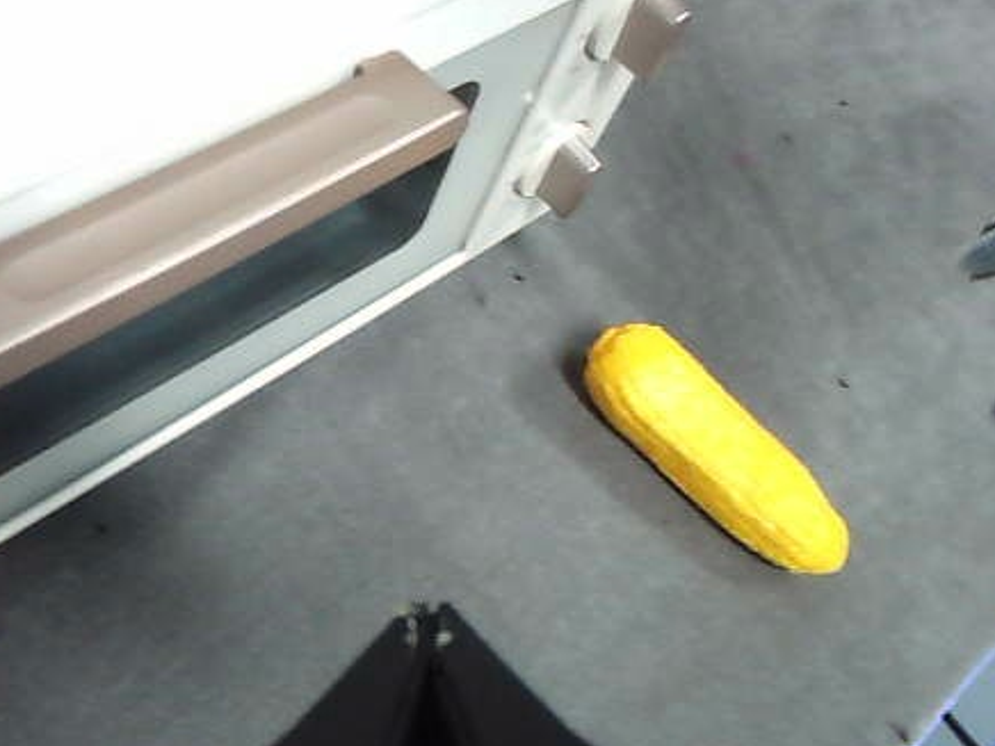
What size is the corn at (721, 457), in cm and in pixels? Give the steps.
Real size ≈ 13.8 cm
Edge pixels: (599, 338), (835, 569)
Apparent size = √((835 − 599)² + (569 − 338)²) = 330 px
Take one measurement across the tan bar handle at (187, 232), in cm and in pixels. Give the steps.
Real size ≈ 2.5 cm
Edge pixels: (160, 172), (208, 278)
Apparent size = √((208 − 160)² + (278 − 172)²) = 116 px
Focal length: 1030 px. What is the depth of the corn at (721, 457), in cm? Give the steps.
Distance = focal length × real size ÷ apparent size = 1030 × 13.8 ÷ 330 = 43.1 cm
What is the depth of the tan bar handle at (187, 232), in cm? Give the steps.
Distance = focal length × real size ÷ apparent size = 1030 × 2.5 ÷ 116 = 22.2 cm
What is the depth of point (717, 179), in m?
0.536
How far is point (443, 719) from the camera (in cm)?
10.5
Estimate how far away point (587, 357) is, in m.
0.454
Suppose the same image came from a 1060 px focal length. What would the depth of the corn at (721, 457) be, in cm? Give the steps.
Distance = focal length × real size ÷ apparent size = 1060 × 13.8 ÷ 330 = 44.3 cm
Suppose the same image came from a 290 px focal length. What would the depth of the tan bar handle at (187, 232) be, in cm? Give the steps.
Distance = focal length × real size ÷ apparent size = 290 × 2.5 ÷ 116 = 6.2 cm
